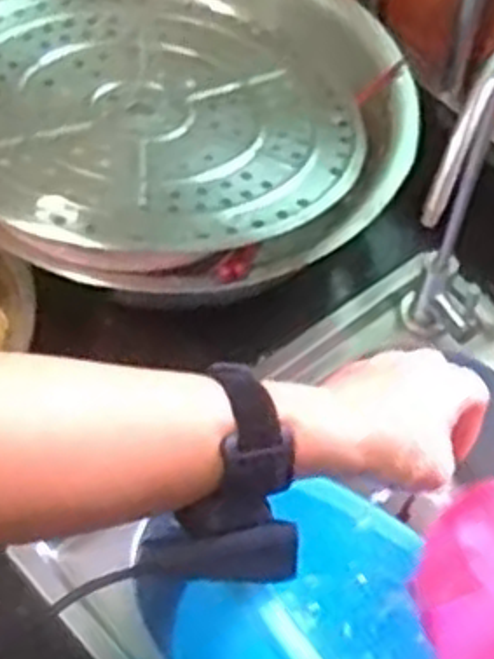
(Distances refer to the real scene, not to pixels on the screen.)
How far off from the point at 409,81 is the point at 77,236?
286 mm

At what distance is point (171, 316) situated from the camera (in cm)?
75.0

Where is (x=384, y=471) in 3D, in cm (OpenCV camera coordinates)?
(6.6, 6.8, 48.9)

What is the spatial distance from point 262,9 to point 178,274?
0.920ft

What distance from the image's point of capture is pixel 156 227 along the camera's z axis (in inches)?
26.18

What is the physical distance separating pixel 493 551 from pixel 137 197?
314 mm

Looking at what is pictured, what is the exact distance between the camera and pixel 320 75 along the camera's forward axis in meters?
0.80

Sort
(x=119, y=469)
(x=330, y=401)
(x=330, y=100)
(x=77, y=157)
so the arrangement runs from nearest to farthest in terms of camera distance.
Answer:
(x=119, y=469) < (x=330, y=401) < (x=77, y=157) < (x=330, y=100)

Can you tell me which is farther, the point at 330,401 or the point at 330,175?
the point at 330,175

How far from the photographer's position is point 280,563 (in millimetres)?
479

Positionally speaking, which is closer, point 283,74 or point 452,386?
point 452,386

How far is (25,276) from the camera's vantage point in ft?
2.41

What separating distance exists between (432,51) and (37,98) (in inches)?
12.56

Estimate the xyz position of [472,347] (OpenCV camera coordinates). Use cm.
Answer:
(16.9, 1.5, 77.7)

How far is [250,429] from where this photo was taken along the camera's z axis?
0.45 m

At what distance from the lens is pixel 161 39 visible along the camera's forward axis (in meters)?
0.81

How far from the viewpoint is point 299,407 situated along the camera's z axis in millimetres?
466

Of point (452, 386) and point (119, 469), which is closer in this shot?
point (119, 469)

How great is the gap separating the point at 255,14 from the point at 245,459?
0.49 metres

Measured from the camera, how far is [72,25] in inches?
32.46

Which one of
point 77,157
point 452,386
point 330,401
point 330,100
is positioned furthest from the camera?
point 330,100

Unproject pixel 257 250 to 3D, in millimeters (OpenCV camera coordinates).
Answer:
(7, -49, 670)

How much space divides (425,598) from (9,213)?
0.35 m
